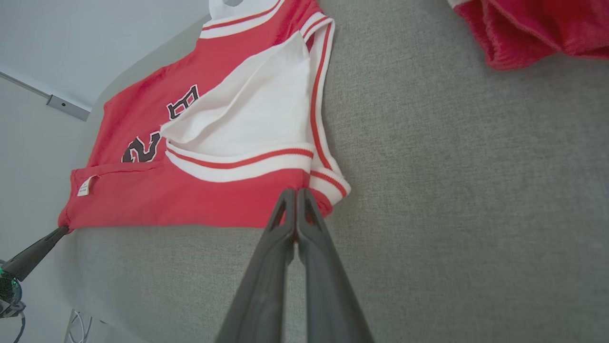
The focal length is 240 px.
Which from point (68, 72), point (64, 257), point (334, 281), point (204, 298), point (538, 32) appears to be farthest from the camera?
point (68, 72)

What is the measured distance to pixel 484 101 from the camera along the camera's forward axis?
124 millimetres

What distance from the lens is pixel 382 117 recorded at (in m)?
0.15

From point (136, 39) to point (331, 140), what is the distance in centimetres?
72.3

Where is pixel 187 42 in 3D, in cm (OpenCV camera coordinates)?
(-17.0, -18.7, 33.6)

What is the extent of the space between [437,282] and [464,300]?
0.043 feet

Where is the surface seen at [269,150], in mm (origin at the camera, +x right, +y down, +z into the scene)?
(-22, -12, 149)

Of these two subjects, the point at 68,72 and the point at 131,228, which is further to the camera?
the point at 68,72

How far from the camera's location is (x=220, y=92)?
0.600 feet

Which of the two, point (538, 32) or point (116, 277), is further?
point (116, 277)

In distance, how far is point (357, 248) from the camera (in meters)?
0.14

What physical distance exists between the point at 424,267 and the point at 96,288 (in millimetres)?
372

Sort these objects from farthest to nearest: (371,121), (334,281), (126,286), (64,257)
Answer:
1. (64,257)
2. (126,286)
3. (371,121)
4. (334,281)

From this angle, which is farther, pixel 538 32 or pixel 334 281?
pixel 538 32

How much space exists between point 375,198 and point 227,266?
124 mm

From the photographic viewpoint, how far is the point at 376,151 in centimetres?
14.5

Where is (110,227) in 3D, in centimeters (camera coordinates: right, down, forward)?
(-24.1, 7.2, 28.4)

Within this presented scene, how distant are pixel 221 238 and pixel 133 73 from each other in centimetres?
44.3

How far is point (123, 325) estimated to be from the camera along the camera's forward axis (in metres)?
0.25

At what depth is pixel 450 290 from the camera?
113 millimetres

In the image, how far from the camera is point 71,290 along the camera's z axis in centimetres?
32.6

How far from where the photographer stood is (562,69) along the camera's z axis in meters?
0.11

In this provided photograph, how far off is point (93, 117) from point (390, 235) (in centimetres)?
65.6
